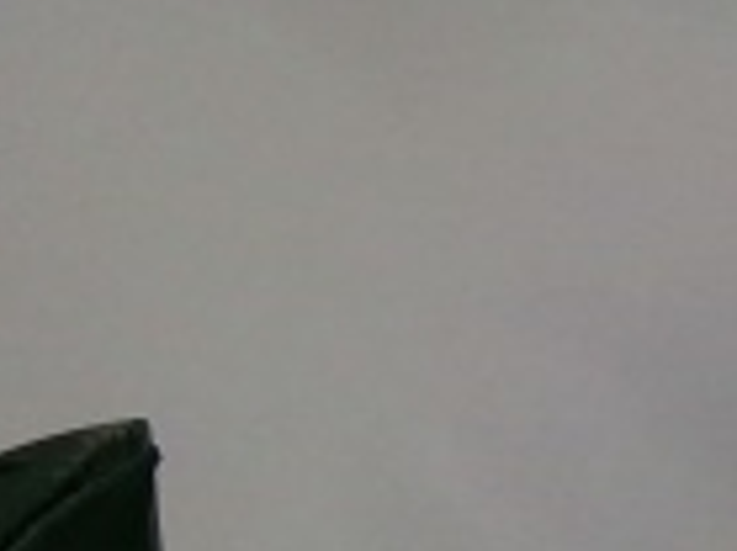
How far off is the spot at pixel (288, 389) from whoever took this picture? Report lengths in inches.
7.8 in

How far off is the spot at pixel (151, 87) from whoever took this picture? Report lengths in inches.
11.0 in

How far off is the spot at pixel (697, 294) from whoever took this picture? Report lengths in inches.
7.3 in

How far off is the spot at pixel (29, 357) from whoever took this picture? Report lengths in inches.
8.8 in

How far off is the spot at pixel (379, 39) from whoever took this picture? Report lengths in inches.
10.5 in

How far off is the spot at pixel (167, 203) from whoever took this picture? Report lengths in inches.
9.7 in

